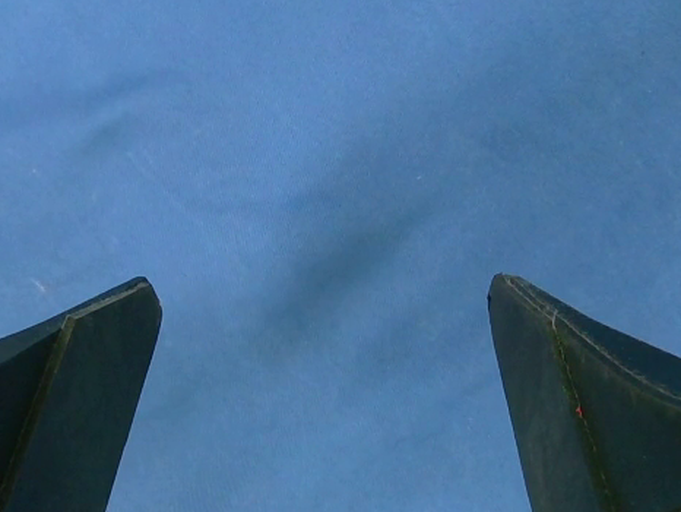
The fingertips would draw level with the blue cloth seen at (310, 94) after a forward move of 10.3 centimetres.
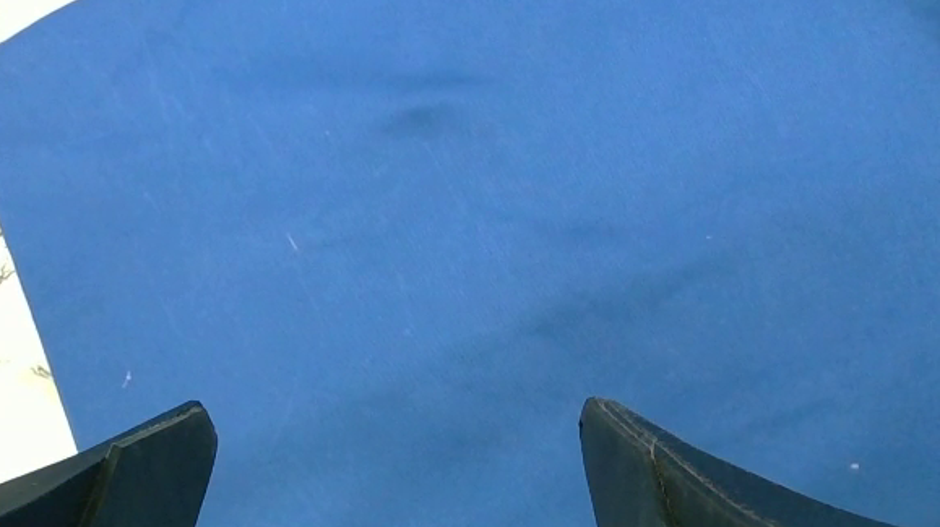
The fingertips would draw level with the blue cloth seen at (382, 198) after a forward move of 14.5 centimetres.
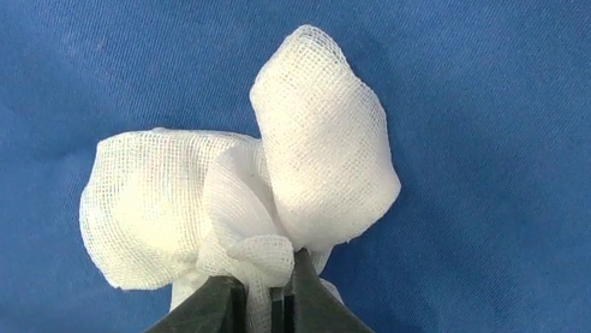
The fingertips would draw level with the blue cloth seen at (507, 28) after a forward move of 2.4 centimetres.
